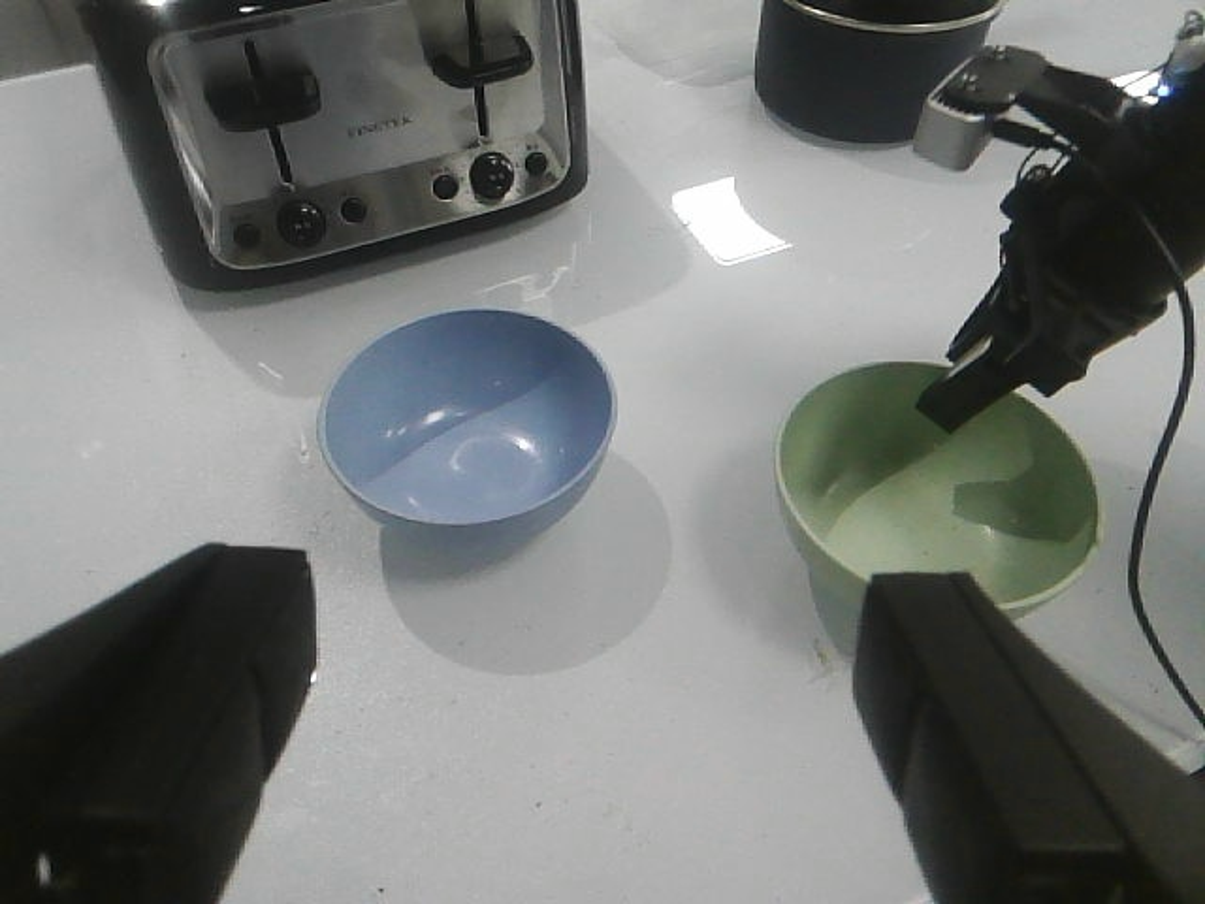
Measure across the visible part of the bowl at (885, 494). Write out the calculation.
Actual size ~ 13.3 cm
Opposite edges: (786, 523), (1085, 460)
Size in the image = sqrt((1085 - 786)**2 + (523 - 460)**2) = 306 px
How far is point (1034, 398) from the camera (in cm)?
49.7
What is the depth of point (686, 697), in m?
0.386
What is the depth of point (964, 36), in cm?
61.7
